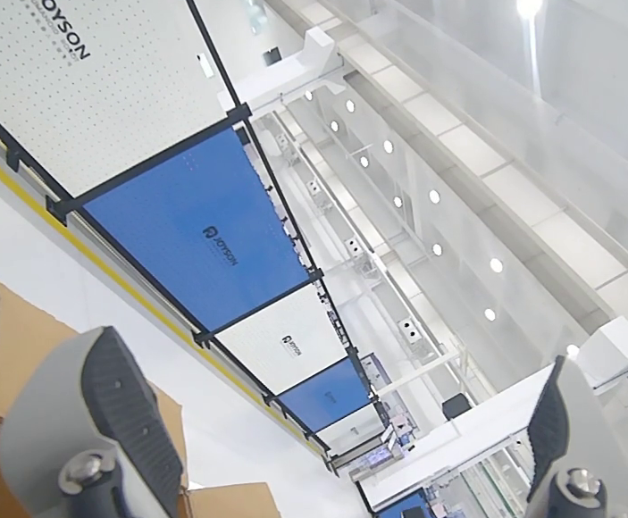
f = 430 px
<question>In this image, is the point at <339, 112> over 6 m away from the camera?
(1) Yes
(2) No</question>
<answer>(1) Yes</answer>
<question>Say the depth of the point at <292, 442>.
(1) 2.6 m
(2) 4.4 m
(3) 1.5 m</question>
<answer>(2) 4.4 m</answer>
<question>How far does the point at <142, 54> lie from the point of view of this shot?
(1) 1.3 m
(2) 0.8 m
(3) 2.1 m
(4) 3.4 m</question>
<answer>(3) 2.1 m</answer>
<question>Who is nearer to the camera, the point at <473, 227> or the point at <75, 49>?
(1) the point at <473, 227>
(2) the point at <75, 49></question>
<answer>(2) the point at <75, 49></answer>
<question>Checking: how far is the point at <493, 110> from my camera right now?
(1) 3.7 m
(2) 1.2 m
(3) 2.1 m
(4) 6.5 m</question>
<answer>(4) 6.5 m</answer>
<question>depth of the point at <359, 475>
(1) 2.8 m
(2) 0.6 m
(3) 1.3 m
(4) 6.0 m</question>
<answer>(4) 6.0 m</answer>
